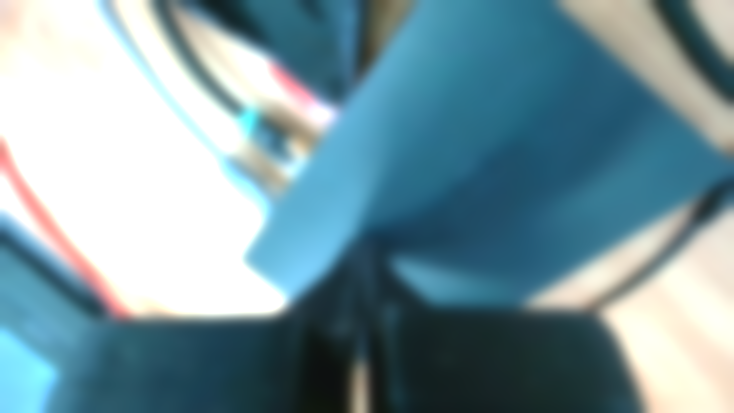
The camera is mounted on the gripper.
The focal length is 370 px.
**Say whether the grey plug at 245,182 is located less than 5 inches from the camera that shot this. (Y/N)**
N

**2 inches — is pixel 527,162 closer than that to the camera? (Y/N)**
N

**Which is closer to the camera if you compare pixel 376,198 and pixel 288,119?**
The nearer one is pixel 376,198.

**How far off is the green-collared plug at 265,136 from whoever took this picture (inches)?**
Around 6.1 inches.

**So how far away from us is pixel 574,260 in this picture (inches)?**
Its depth is about 5.0 inches.

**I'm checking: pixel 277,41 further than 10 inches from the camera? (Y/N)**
N

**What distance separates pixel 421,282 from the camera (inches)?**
5.9 inches from the camera.

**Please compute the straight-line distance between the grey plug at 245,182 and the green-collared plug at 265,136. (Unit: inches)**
Roughly 1.2 inches in a straight line.

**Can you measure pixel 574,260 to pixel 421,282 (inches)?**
About 2.2 inches apart.

